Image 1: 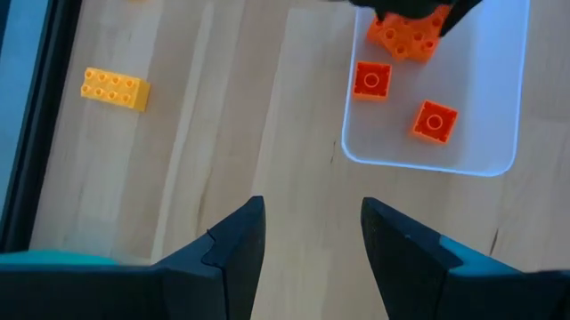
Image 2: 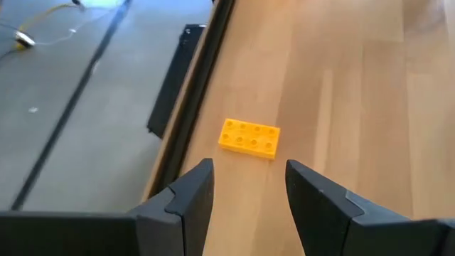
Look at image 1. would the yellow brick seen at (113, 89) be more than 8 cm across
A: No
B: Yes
A
